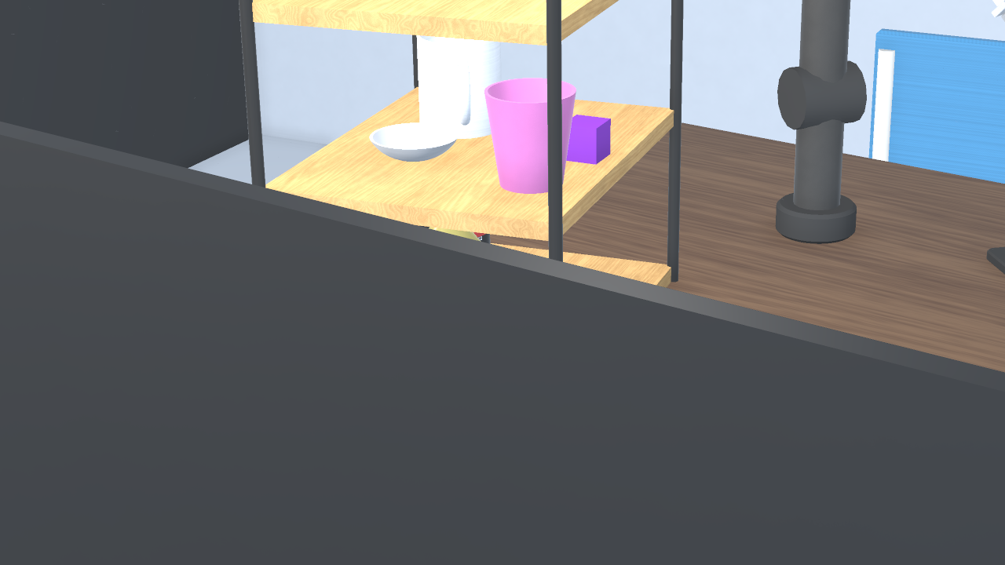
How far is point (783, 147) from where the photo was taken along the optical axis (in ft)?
7.960

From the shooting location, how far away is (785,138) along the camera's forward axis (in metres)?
4.655

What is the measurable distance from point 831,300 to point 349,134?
0.533 m

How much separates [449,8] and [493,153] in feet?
0.728

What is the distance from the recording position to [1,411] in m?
1.340

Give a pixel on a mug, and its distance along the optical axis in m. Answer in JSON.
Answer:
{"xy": [457, 82], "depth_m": 1.819}

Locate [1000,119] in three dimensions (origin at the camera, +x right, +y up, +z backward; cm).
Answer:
(80.9, 26.4, -299.2)

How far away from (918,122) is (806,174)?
1.046 m

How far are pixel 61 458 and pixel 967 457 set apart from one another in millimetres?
698

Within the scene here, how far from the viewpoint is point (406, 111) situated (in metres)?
1.935

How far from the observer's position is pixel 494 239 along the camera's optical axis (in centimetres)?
212.3

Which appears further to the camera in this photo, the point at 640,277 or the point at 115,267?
the point at 640,277

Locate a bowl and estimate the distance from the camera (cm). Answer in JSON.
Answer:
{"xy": [414, 140], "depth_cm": 181.8}

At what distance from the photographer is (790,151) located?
7.897 ft

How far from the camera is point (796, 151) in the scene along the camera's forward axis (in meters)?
2.089

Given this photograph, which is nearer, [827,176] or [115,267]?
[115,267]

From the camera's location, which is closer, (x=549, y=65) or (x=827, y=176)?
(x=549, y=65)

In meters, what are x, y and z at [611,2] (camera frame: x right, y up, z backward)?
(0.099, 0.255, -1.679)

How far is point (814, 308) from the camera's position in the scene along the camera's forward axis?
1.918 m
